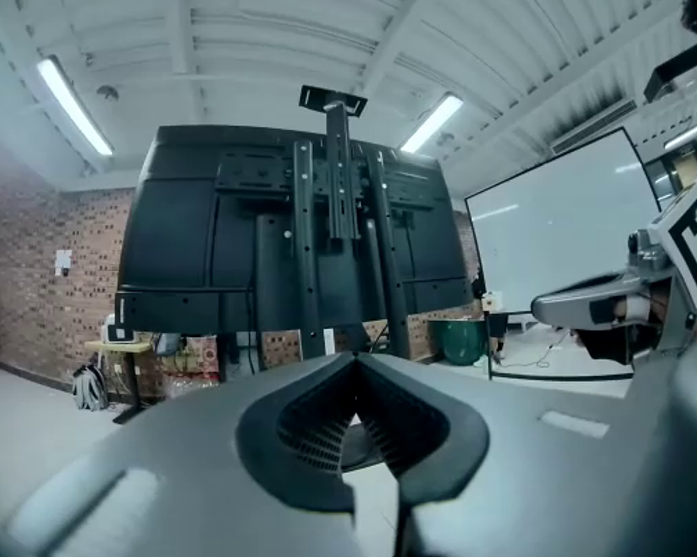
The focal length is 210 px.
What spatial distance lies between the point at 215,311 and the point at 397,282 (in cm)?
44.1

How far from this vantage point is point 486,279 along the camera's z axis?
1.307 metres

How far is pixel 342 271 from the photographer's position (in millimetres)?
558

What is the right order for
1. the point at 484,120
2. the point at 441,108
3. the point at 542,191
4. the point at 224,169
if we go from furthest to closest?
the point at 484,120, the point at 441,108, the point at 542,191, the point at 224,169

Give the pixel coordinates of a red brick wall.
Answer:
(14, 279)

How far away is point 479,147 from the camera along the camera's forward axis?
205.1cm

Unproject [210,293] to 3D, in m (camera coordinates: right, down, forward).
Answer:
(-0.331, 0.043, 0.456)

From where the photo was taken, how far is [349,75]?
51.21 inches

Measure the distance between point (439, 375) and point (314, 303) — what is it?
0.360m

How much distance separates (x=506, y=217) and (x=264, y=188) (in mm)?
1446

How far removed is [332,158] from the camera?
0.539 meters

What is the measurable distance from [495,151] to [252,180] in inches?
131.77

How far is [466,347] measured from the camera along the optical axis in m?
2.437

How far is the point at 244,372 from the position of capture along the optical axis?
1694 mm

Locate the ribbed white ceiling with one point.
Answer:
[270,22]

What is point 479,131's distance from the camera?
1977 mm

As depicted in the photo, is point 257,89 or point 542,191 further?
point 257,89

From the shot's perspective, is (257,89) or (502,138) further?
(502,138)

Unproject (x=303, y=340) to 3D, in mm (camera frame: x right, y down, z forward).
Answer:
(-90, 127, 416)
